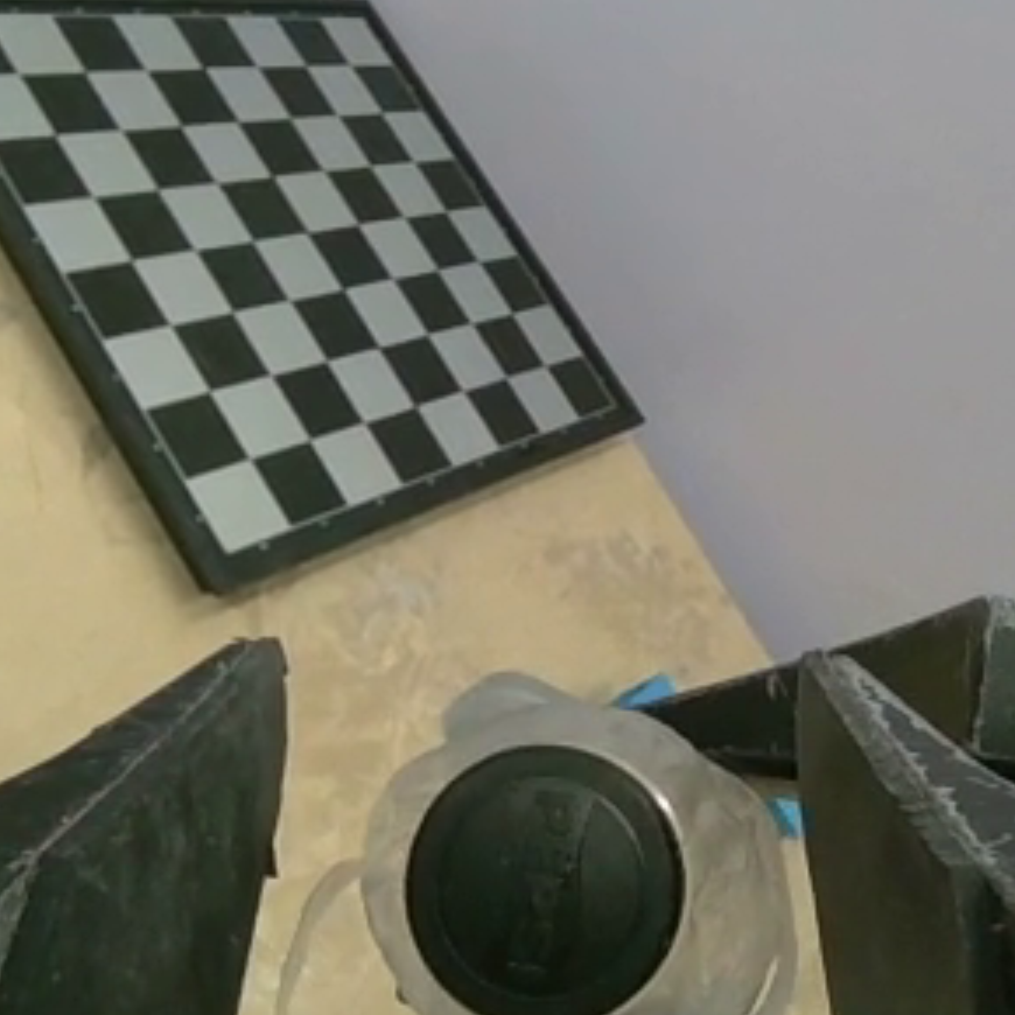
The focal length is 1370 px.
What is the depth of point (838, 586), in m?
0.780
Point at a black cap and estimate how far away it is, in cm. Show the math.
Pixel: (540, 873)
Opposite edges: (407, 889), (680, 889)
Size in pixels = 680 - 407 = 273 px
Real size ≈ 2.9 cm
Distance from the camera = focal length × real size / size in pixels = 1370 × 2.9 / 273 = 14.6 cm
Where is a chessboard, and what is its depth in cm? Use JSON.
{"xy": [306, 323], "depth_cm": 65.9}
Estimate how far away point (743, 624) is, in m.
0.794
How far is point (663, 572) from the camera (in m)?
0.768
